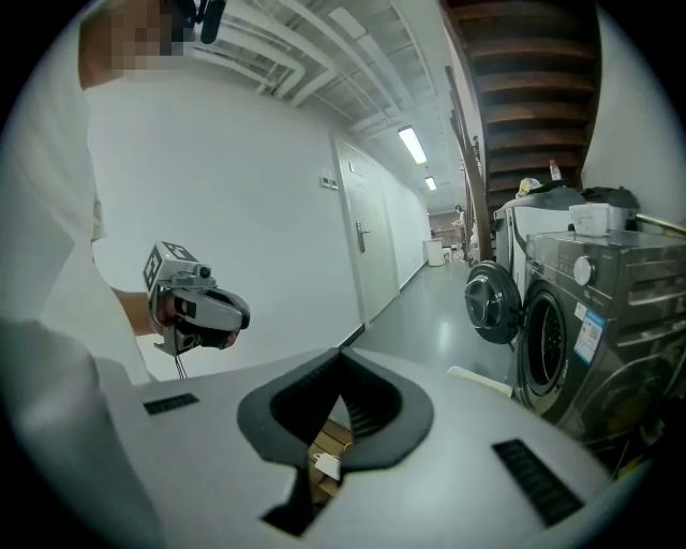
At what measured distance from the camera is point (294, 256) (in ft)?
3.455

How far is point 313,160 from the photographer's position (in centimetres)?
121.6

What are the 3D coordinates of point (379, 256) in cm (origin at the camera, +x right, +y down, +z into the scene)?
(47.0, -18.0, 206.0)

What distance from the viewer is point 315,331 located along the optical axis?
1155mm

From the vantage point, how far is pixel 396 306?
2.183 meters

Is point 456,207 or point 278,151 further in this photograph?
point 456,207

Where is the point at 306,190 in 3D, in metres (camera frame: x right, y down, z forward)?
(-0.289, -0.617, 1.151)

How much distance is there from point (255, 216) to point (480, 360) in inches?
69.84

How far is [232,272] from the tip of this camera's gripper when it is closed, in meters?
0.849

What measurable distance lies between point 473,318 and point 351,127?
2.357 metres

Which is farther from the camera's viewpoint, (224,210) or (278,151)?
(278,151)

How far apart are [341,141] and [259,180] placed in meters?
1.252

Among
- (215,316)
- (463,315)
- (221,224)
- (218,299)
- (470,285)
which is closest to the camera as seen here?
(215,316)

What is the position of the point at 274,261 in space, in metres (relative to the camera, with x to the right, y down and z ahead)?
(-0.418, -0.058, 0.939)

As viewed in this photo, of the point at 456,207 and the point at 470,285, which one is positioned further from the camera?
the point at 456,207

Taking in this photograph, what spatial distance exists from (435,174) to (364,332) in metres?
4.399

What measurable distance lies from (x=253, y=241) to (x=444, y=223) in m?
4.911

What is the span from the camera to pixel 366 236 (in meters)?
1.814

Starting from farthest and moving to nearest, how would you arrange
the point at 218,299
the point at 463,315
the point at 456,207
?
the point at 456,207 → the point at 463,315 → the point at 218,299

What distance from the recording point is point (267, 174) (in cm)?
89.5

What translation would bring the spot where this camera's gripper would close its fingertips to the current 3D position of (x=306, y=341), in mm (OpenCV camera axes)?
(-259, 449, 969)

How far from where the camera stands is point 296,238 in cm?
107.4

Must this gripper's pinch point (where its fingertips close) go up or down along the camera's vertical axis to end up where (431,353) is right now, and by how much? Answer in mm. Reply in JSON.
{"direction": "down", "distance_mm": 607}

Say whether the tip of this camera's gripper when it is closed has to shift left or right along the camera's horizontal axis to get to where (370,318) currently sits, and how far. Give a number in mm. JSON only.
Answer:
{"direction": "right", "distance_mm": 312}

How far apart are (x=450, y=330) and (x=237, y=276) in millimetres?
1764

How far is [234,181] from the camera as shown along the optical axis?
735 millimetres

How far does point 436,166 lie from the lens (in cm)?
321.2
